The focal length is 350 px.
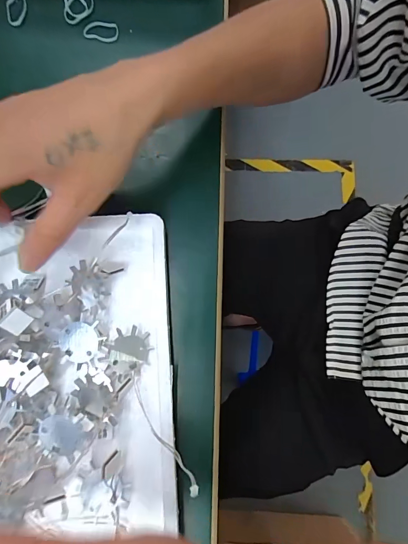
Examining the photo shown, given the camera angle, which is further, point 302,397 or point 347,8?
point 302,397

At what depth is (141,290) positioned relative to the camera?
0.916ft

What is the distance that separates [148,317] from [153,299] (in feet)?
0.047

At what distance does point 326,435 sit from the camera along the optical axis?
18.60 inches

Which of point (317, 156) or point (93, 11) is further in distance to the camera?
point (317, 156)

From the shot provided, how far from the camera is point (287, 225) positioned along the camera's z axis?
20.24 inches

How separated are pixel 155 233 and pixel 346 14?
0.228 m

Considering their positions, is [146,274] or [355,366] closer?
[146,274]

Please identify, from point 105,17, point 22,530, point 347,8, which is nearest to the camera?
point 22,530

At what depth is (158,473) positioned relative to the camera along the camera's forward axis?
25.3 centimetres

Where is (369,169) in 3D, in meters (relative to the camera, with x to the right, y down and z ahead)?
(0.533, -0.330, 1.127)

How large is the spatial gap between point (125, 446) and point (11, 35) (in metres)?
0.394

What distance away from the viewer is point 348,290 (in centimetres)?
41.3

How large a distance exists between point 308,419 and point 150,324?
1.029 feet

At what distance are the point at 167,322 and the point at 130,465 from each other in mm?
105

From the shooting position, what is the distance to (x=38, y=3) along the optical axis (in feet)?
1.134

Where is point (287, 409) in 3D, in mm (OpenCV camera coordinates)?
(122, 201, 511)

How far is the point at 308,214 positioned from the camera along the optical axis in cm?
117.0

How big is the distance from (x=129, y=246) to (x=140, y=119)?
10.4cm

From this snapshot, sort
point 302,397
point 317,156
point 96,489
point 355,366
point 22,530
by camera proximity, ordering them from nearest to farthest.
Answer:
point 22,530 < point 96,489 < point 355,366 < point 302,397 < point 317,156

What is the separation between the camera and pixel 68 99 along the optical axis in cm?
19.8

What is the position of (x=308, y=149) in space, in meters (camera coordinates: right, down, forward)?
(0.328, -0.385, 1.092)

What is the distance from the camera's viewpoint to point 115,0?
0.348 meters
